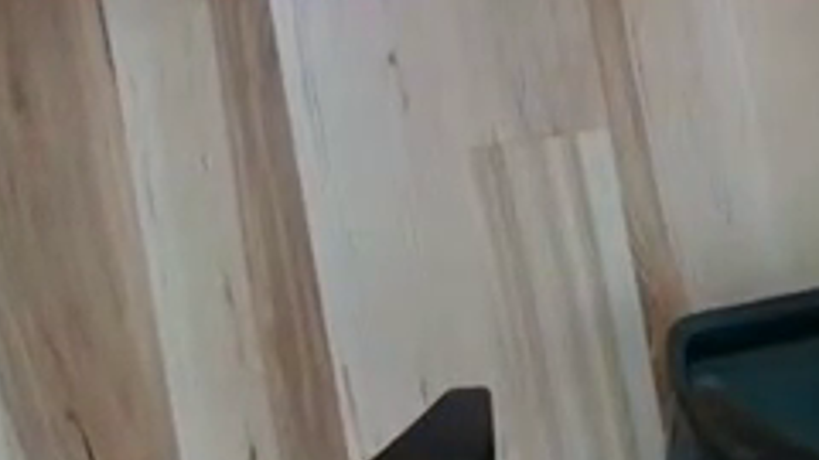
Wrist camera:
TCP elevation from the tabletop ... 19.8 centimeters.
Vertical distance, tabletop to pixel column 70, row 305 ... 0.0 centimeters.
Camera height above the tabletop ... 30.6 centimeters.
